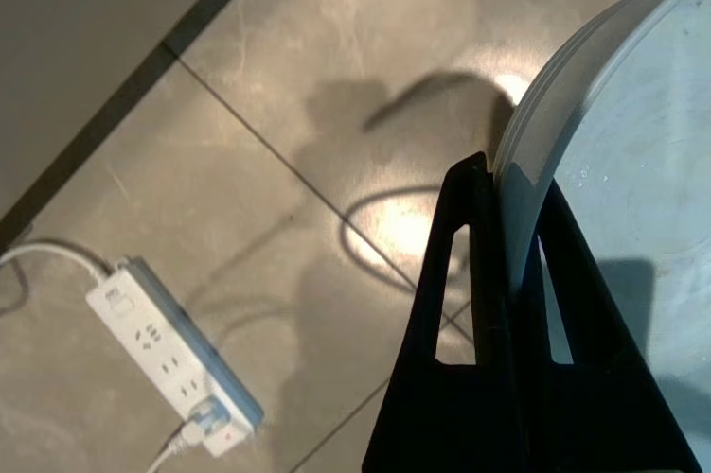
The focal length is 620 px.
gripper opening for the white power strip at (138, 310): 6.6 cm
